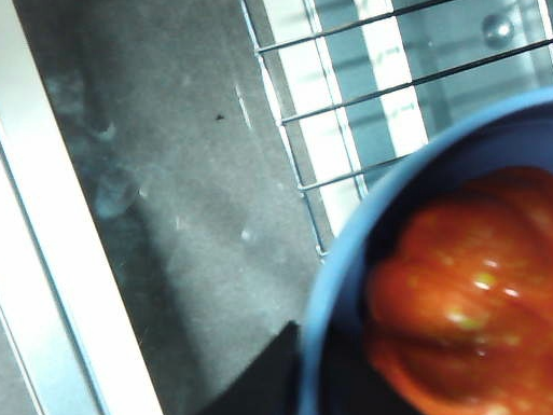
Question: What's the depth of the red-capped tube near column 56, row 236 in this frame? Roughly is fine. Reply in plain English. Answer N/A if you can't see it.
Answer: N/A

Question: Where in the image do you see the pumpkin, and how far from the camera (in cm)? Answer N/A if you can't see it.
Answer: column 498, row 345, 10 cm

Question: Could you work out the distance between the spot at column 539, row 101 and the spot at column 418, row 330? Roughly is fine. Reply in plain English.
Answer: My estimate is 6 cm.

